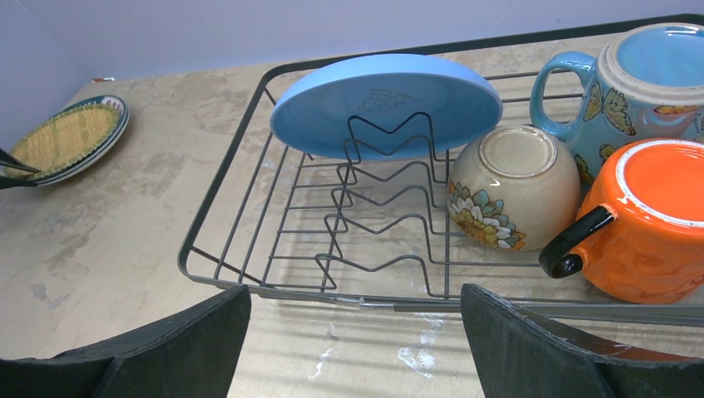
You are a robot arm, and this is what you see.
Right or left — which way should the gripper go to back away from the blue plate near (386,99)?
left
In which horizontal direction in the image must the white bowl near (515,182) be moved to line up with the gripper?
left
On screen, relative to the blue plate near (386,99), is the white bowl near (515,182) up or down?
down
